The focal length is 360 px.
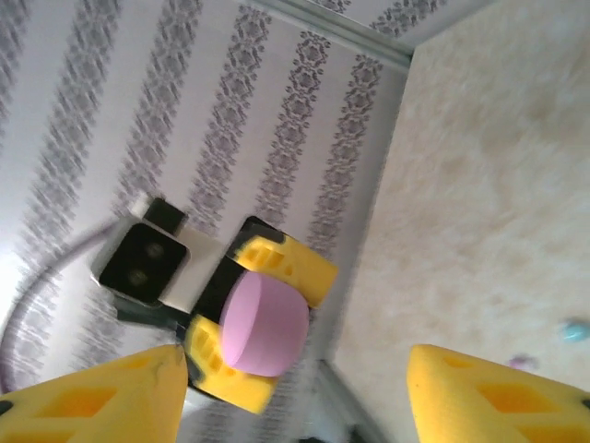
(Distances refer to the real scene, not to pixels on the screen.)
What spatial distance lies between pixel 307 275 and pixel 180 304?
0.11 metres

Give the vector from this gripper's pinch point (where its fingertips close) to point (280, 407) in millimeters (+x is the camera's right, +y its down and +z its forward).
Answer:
(-35, 397, 765)

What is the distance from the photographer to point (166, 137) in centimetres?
72.0

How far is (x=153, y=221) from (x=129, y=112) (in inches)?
22.69

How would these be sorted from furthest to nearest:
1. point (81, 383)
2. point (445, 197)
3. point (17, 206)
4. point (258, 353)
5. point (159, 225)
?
point (17, 206), point (445, 197), point (159, 225), point (258, 353), point (81, 383)

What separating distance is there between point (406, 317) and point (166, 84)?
2.038 ft

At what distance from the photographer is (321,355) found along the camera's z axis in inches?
34.30

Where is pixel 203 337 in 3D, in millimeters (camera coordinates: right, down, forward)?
(-50, 61, 198)

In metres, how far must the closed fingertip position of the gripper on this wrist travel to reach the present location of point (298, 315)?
0.05

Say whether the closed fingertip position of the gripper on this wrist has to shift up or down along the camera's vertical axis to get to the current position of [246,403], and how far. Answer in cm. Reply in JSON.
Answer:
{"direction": "down", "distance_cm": 4.7}

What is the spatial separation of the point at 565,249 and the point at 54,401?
44.9 centimetres

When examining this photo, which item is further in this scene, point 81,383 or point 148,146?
point 148,146

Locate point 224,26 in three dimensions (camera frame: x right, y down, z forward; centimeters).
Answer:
(-14.3, -40.1, 72.5)

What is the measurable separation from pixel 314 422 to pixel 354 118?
69.3 centimetres

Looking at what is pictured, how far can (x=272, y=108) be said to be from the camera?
77.3cm

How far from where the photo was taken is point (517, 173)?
452mm

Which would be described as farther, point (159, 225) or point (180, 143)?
point (180, 143)

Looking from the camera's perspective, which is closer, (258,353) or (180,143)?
(258,353)

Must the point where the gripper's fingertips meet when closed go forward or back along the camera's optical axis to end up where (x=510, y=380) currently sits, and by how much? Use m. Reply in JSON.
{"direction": "back", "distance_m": 0.023}

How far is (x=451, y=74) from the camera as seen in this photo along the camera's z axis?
62.9 cm

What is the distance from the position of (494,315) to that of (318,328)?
0.48 metres

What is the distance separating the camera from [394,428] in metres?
0.56

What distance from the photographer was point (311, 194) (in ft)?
2.69

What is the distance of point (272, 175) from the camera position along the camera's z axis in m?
0.79

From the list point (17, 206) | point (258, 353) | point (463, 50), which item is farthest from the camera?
point (17, 206)

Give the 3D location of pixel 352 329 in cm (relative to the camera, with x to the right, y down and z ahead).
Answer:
(11.9, 21.5, 75.3)

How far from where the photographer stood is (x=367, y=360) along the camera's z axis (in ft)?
2.21
